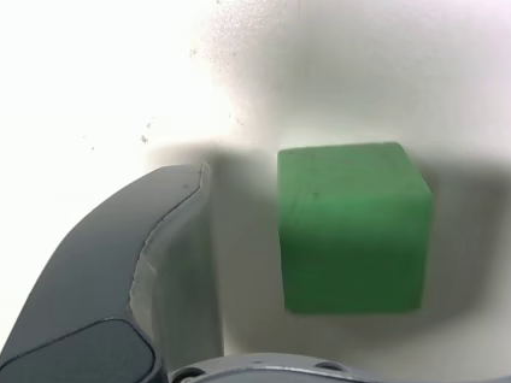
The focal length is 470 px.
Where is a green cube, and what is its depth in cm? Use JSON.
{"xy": [356, 202], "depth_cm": 12.3}
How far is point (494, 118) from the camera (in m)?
0.147
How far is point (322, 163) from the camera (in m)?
0.146
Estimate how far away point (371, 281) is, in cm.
13.4
